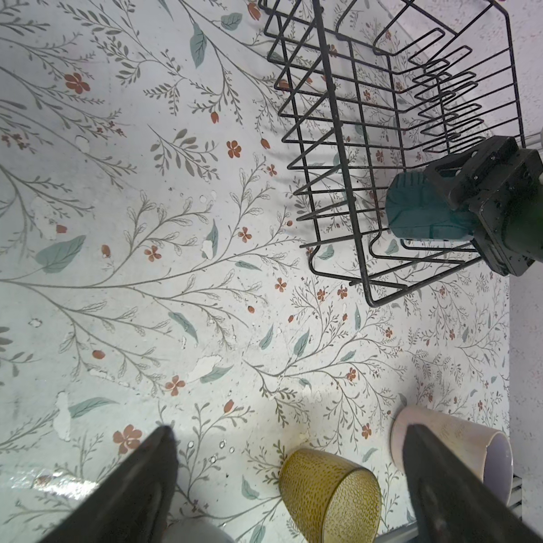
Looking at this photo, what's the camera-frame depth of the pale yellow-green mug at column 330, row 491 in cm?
24.5 centimetres

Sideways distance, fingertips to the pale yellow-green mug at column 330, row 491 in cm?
right: 3.2 centimetres

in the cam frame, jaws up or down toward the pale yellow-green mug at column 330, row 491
down

